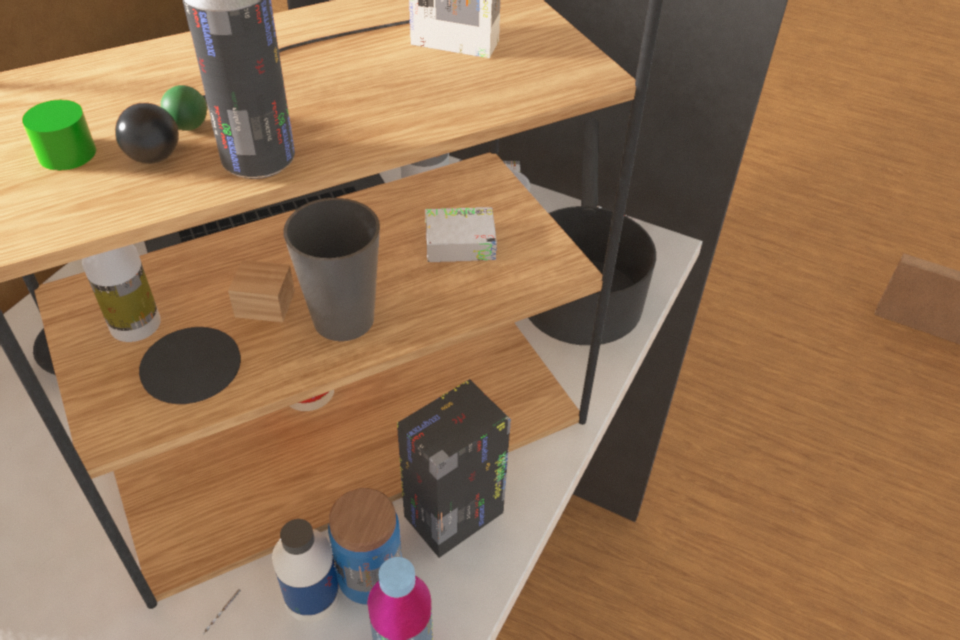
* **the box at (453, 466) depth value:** 83 centimeters
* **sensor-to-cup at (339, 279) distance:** 75 centimeters
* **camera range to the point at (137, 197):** 61 centimeters
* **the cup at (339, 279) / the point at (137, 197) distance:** 19 centimeters
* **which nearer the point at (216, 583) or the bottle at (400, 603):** the bottle at (400, 603)
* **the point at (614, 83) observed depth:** 73 centimeters
